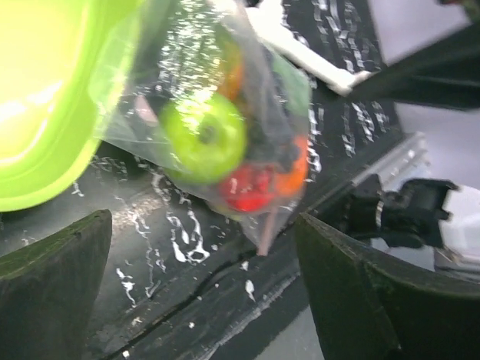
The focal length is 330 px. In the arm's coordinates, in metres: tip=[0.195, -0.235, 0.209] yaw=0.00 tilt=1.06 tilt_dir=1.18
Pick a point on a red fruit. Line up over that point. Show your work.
Red fruit: pixel (245, 188)
Going straight down, the gripper lands at: (85, 209)
Gap right in the picture ≈ 0.123 m
Gap up in the picture ≈ 0.020 m
Picture right, in the arm's axes = (cos(yaw), sin(yaw)) = (cos(0.00), sin(0.00)) = (1.000, 0.000)
Picture up, in the arm's axes = (-sin(yaw), cos(yaw)) = (0.000, 1.000)
Move = gap right × picture right + gap up × picture up = 0.123 × (1.000, 0.000) + 0.020 × (0.000, 1.000) = (0.123, 0.020) m
New position = tip + move = (0.195, -0.235) + (0.123, 0.020) = (0.318, -0.215) m
Length of the move = √(0.123² + 0.020²) = 0.125 m
Lined up to begin with (within 0.02 m)? 0.125 ≥ 0.02, so no
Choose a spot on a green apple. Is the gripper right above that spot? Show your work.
Green apple: pixel (202, 119)
Going straight down, the gripper lands at: (85, 209)
Gap right in the picture ≈ 0.057 m
Gap up in the picture ≈ 0.070 m
Picture right, in the arm's axes = (cos(yaw), sin(yaw)) = (cos(0.00), sin(0.00)) = (1.000, 0.000)
Picture up, in the arm's axes = (-sin(yaw), cos(yaw)) = (0.000, 1.000)
Move = gap right × picture right + gap up × picture up = 0.057 × (1.000, 0.000) + 0.070 × (0.000, 1.000) = (0.057, 0.070) m
New position = tip + move = (0.195, -0.235) + (0.057, 0.070) = (0.252, -0.165) m
Length of the move = √(0.057² + 0.070²) = 0.090 m
Lined up (within 0.02 m)? 0.090 ≥ 0.02, so no
